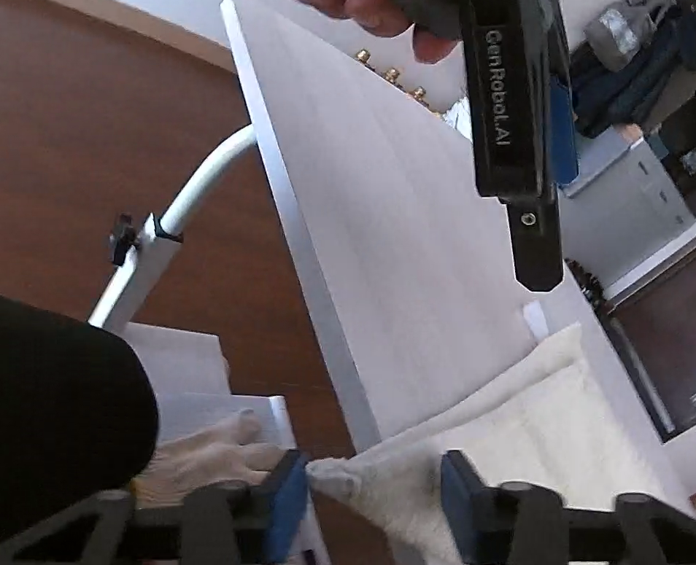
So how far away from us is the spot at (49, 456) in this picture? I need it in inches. 10.0 in.
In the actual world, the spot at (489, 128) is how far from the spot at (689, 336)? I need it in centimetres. Around 357.5 cm.
